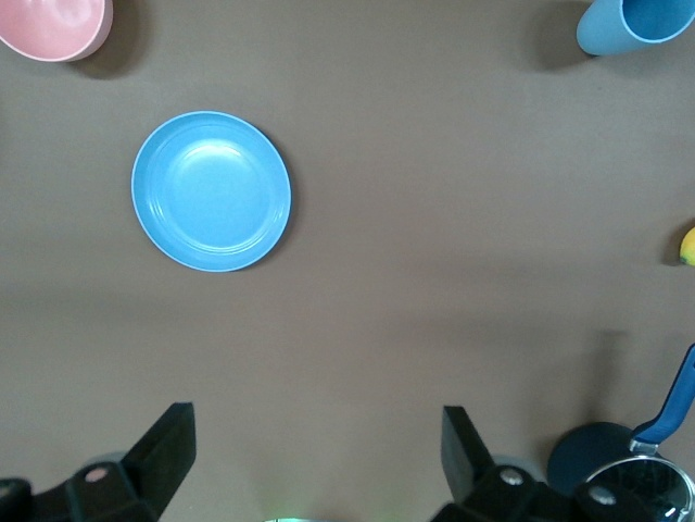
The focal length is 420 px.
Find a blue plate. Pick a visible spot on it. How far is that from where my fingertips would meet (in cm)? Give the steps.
Where the fingertips would meet: at (322, 416), depth: about 16.4 cm
Blue plate: at (211, 179), depth: about 53.3 cm
Ahead = object depth - fingertip depth = 53.3 - 16.4 = 36.9 cm
Right of the fingertips: about -16.6 cm
Down from the fingertips: about -16.5 cm
Distance = sqrt(ahead^2 + right^2 + down^2) = sqrt(36.9^2 + (-16.6)^2 + (-16.5)^2) = 43.7 cm
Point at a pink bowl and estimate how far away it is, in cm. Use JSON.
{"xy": [45, 29], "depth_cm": 48.5}
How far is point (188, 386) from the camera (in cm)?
60.9
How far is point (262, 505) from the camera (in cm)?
65.9
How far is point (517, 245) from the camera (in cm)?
55.9
